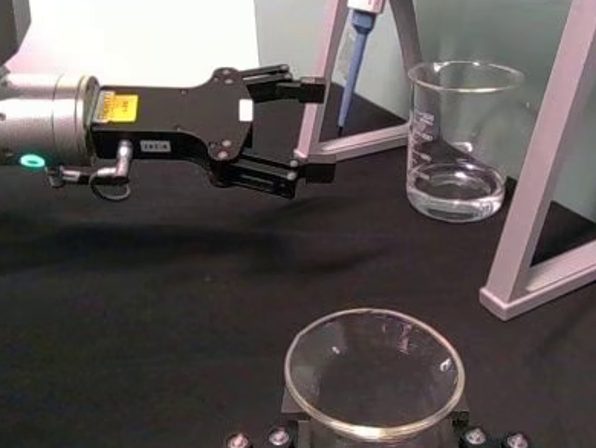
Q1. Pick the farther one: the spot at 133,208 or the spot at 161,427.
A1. The spot at 133,208

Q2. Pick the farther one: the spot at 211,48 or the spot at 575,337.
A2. The spot at 211,48

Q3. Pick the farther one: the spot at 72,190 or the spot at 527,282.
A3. The spot at 72,190

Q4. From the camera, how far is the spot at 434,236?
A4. 480 mm

